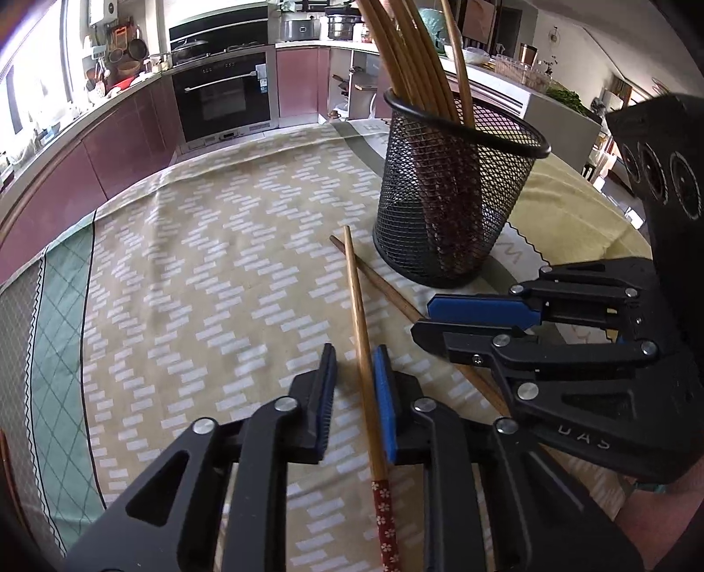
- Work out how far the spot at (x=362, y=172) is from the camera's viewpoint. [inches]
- 9.1 inches
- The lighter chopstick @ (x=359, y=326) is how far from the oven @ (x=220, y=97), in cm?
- 231.3 centimeters
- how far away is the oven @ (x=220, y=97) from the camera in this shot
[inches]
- 61.2 inches
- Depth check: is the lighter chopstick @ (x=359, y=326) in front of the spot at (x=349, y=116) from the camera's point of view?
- yes
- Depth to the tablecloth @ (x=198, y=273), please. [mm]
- 153 millimeters
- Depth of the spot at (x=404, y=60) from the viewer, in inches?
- 4.2 inches
